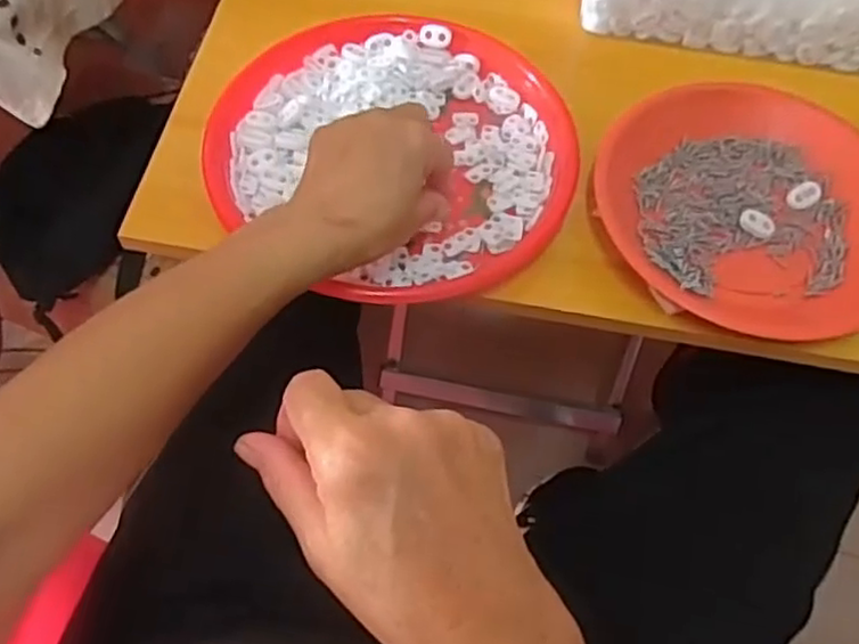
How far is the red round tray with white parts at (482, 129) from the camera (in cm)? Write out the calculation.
Edge pixels: (201, 159), (580, 159)
Real span ≈ 25.4 cm
Span in the image = 580 - 201 = 379 px
Focal length ≈ 760 px
Distance from the camera = focal length * real span / span in the image = 760 * 25.4 / 379 = 50.9 cm
